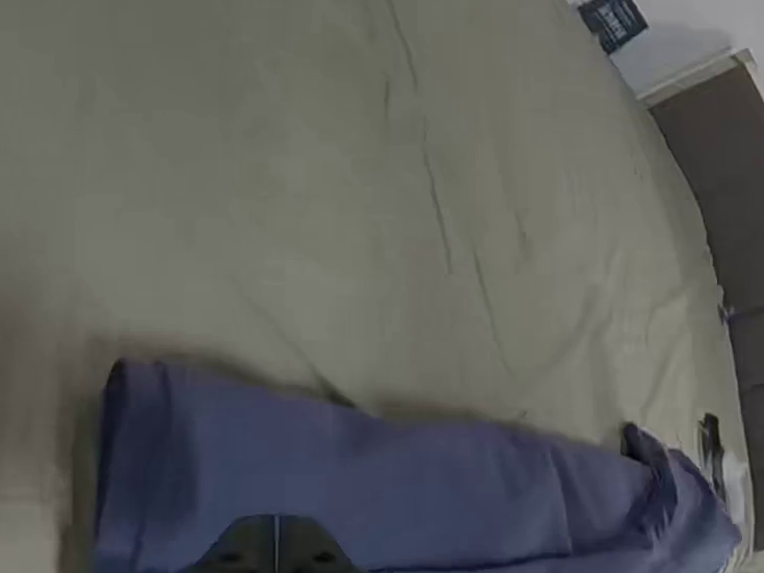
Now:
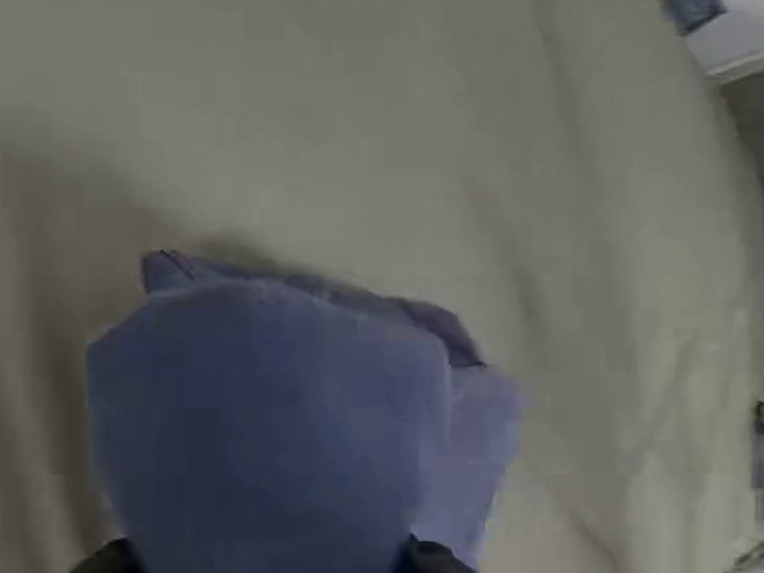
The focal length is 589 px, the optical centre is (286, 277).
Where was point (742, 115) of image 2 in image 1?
[672, 134]
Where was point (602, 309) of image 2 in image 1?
[415, 179]
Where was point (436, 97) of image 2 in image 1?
out of view
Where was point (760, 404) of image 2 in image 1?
[710, 418]
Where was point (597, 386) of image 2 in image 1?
[404, 261]
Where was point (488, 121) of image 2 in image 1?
out of view
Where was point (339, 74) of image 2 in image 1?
out of view
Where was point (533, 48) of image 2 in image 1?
out of view
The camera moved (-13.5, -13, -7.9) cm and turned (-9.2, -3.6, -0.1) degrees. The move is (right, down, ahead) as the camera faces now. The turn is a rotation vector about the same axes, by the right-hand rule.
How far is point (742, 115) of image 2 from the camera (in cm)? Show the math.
Match in image 1: (672, 134)
Lens distortion: too large to triangulate
Estimated depth ~ 119.4 cm
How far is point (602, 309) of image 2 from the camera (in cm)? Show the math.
Match in image 1: (415, 179)
Lens distortion: too large to triangulate
Estimated depth ~ 38.8 cm
